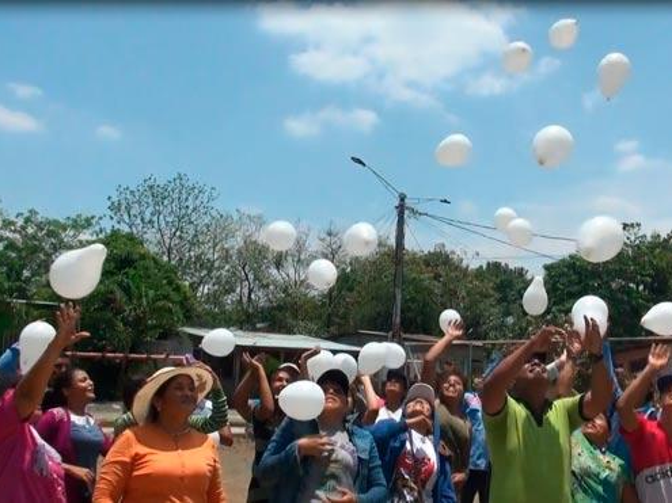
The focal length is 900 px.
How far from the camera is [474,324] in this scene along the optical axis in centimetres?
3615

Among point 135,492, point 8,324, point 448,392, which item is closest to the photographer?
point 135,492

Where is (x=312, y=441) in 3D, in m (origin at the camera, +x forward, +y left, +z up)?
(4.02, 0.10, -0.84)

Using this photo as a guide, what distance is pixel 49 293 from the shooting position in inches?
1142

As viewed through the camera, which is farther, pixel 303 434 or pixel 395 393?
pixel 395 393

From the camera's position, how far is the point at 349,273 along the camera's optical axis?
132 ft

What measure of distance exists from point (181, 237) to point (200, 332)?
32.6 ft

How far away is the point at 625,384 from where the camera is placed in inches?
268

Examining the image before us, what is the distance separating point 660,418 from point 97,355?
14.4 feet

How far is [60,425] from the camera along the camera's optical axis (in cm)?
445

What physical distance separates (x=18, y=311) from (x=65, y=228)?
13813 millimetres

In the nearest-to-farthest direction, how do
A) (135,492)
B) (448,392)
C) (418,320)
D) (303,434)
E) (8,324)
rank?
(135,492)
(303,434)
(448,392)
(8,324)
(418,320)

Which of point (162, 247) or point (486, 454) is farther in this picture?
point (162, 247)

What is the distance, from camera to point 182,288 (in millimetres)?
28529

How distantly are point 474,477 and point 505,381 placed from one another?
2.43 meters

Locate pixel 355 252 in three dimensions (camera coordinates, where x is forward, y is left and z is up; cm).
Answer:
(690, -15, -1)

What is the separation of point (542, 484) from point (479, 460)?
2.14 metres

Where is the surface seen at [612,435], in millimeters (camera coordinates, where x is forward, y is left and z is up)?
(4473, -1381, -921)

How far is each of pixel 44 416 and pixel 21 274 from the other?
107 feet

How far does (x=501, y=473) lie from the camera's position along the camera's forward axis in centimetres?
386

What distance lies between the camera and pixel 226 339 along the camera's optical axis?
6545mm

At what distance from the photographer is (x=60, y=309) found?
11.8ft

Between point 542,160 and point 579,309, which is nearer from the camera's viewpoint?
point 579,309
